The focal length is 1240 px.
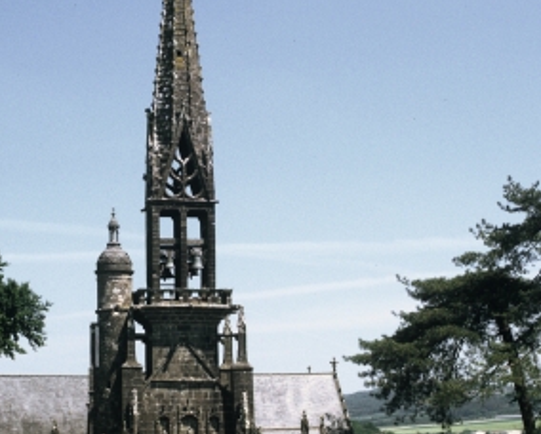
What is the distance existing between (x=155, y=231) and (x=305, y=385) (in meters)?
16.4

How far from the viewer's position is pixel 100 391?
6099 centimetres

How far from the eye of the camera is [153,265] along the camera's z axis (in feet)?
176

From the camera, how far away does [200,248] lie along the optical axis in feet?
179

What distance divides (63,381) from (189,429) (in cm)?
2185

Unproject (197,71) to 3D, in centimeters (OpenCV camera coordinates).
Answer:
(-336, -664, 5711)

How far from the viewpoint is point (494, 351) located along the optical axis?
172ft

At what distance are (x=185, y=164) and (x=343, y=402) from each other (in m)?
17.6

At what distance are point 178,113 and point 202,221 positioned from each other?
504 cm

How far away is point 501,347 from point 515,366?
96 cm

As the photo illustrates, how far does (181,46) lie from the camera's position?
187ft

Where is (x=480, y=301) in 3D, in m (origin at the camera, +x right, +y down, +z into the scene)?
(9.32, 3.78, 55.54)

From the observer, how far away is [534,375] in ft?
169

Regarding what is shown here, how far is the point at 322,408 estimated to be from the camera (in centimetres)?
6514

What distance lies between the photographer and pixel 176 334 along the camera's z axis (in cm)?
5336

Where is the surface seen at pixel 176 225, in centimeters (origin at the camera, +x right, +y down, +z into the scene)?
(-416, 38, 5476)

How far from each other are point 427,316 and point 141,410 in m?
13.6

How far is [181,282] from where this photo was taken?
177 ft
